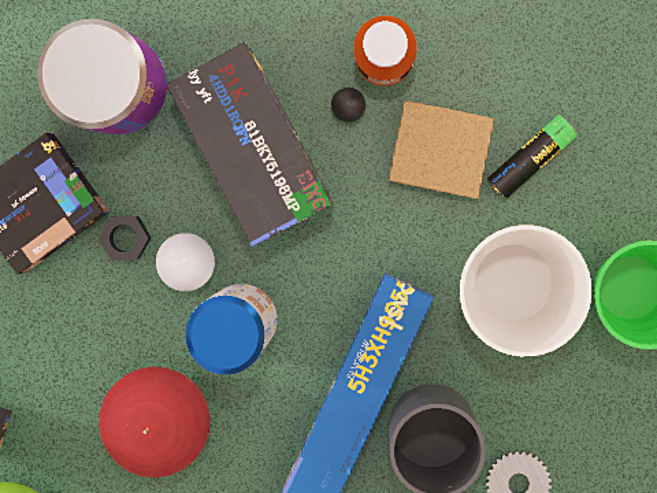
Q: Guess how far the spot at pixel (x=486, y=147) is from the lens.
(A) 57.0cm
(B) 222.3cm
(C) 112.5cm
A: (C)
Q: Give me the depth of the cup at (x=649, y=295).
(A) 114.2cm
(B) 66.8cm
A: (A)
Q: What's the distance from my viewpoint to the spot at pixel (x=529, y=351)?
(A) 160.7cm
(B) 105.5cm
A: (B)
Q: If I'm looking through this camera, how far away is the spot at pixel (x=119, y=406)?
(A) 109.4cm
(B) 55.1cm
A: (A)
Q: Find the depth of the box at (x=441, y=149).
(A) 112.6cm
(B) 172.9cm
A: (A)
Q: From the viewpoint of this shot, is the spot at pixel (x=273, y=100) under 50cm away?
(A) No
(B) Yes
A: (A)
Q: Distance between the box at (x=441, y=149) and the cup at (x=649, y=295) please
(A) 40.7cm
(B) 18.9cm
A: (B)
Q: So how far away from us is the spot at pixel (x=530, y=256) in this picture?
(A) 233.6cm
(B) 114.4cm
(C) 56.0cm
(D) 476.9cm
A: (B)
